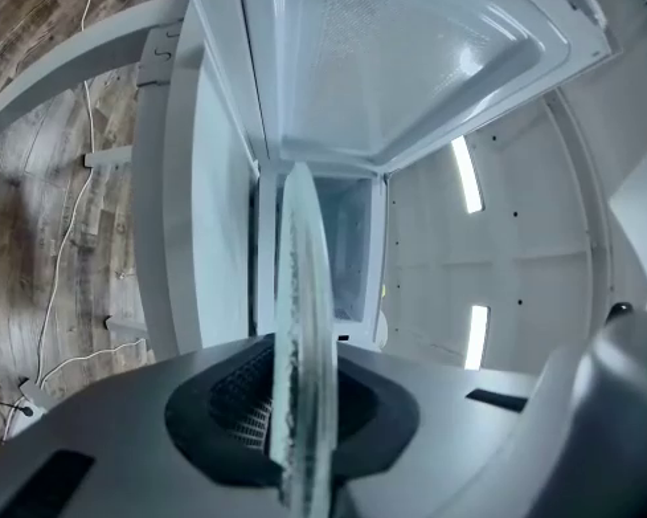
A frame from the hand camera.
Question: How far does the camera sit from point (139, 174), in centimeters? Round it. Digits only.
Answer: 10

Question: the depth at point (421, 186), in centimeters? Round it. Digits only.
Answer: 383

Question: Distance of point (426, 72) from the lens, in centimeters? Round it. Digits only.
Answer: 11

Question: How far does point (249, 130) lie from the point of view of this shot, in centimeters? Round it. Digits only.
Answer: 18

Question: Roughly how far is point (421, 186) from point (132, 76) in the actual scene, in centimeters? Round it. Digits only.
Answer: 451

Question: Distance of point (435, 232) from the lens, in centimeters? Round it. Digits only.
Answer: 354

